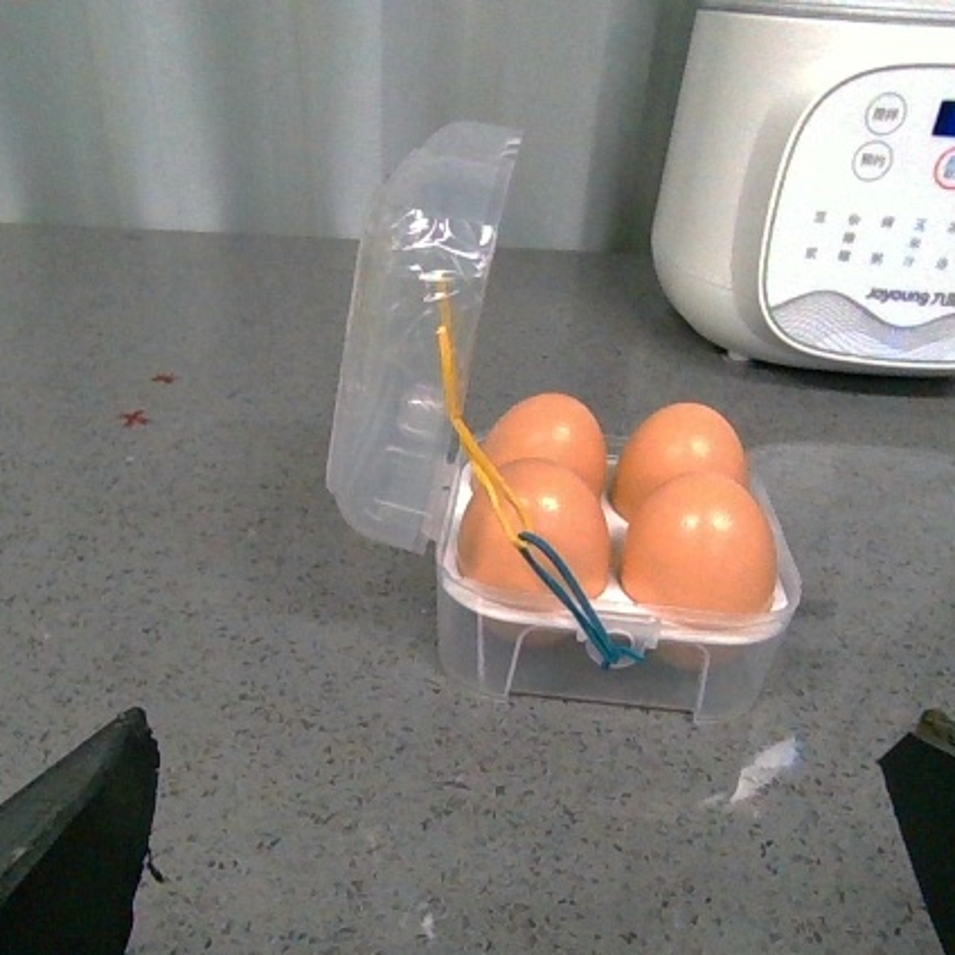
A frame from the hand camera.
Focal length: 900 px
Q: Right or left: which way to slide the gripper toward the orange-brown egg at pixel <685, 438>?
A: right
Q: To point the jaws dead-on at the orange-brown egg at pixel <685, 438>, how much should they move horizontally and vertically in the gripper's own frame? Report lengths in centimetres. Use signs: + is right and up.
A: (6.4, -3.5)
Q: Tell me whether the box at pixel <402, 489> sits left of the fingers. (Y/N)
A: Y.
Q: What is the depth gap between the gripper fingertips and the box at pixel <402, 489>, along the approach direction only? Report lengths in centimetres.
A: 13.7
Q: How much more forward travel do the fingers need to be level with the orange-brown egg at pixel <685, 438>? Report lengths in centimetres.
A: 17.3
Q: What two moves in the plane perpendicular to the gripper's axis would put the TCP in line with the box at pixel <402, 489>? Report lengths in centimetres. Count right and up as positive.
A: (-1.9, -3.5)
